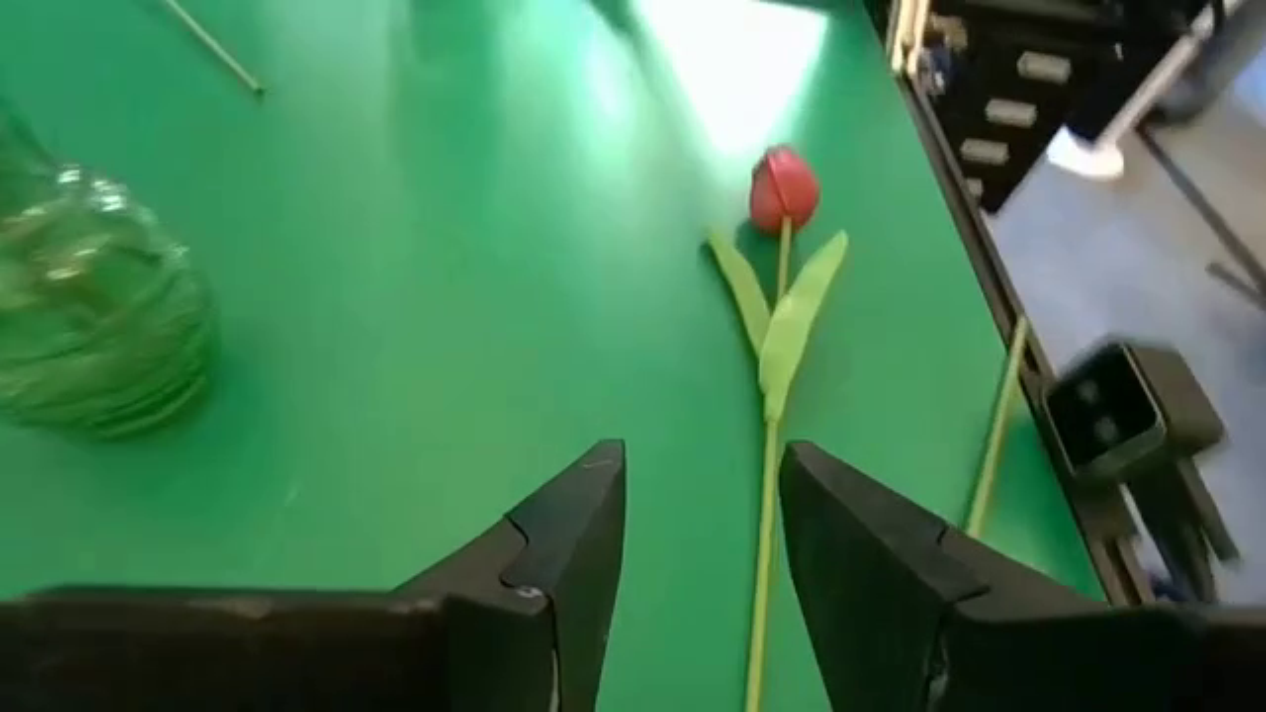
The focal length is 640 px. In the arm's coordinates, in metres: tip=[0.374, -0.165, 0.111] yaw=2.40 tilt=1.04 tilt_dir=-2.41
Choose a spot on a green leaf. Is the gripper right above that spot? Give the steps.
Green leaf: pixel (798, 307)
Where the gripper would land: (613, 656)
Error right in the picture ≈ 0.076 m
Error up in the picture ≈ 0.142 m
Picture right, in the arm's axes = (cos(yaw), sin(yaw)) = (cos(2.40), sin(2.40)) = (-0.737, 0.675)
Picture up, in the arm's axes = (-sin(yaw), cos(yaw)) = (-0.675, -0.737)
Move = error right * picture right + error up * picture up = 0.076 * (-0.737, 0.675) + 0.142 * (-0.675, -0.737) = (-0.152, -0.053) m
Target = tip + move = (0.374, -0.165) + (-0.152, -0.053) = (0.222, -0.218) m
Length of the move = sqrt((-0.152)^2 + (-0.053)^2) = 0.161 m
Lined up (within 0.02 m)? 0.161 >= 0.02, so no
